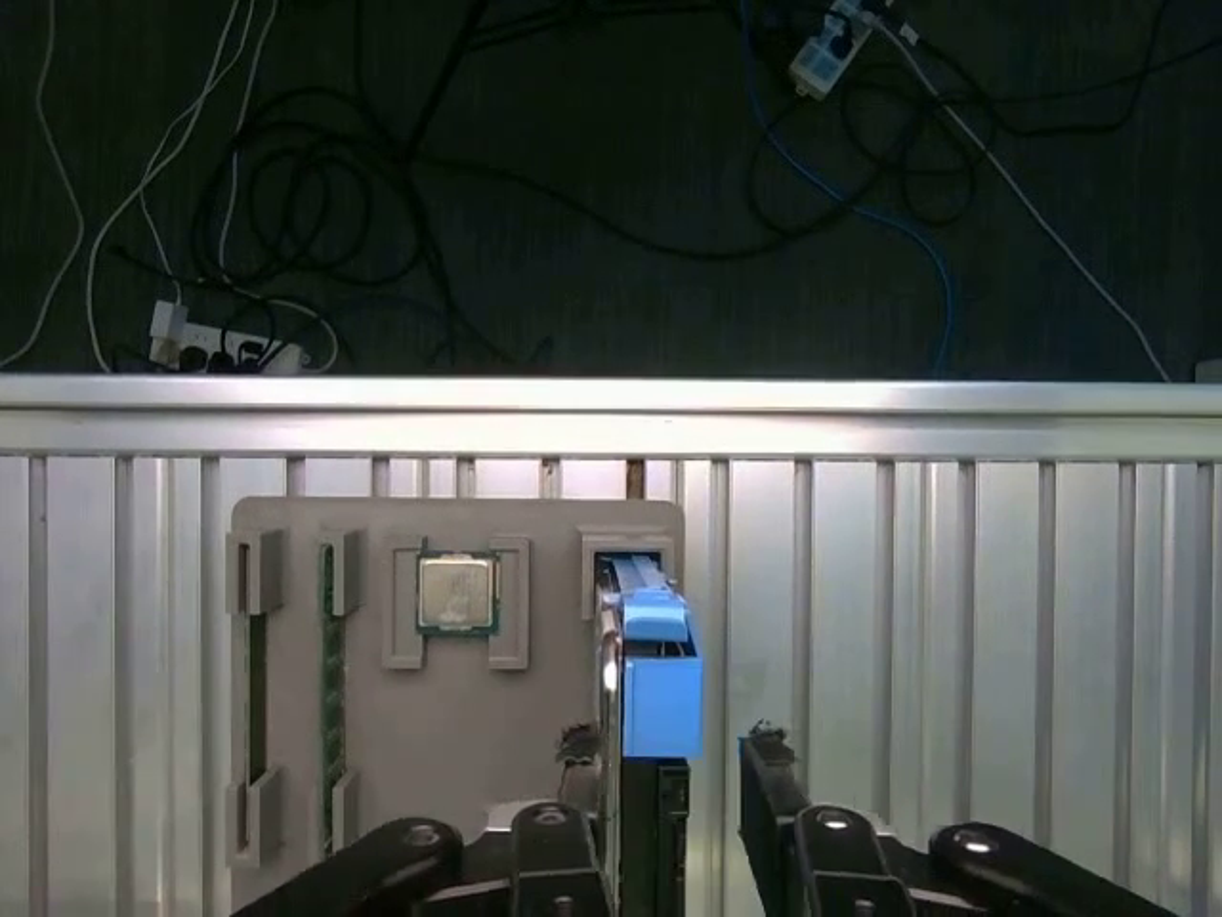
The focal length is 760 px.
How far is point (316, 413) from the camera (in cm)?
35.0
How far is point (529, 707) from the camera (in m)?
0.35
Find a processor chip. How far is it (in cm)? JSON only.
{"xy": [455, 581], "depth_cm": 33.2}
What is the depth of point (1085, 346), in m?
1.19
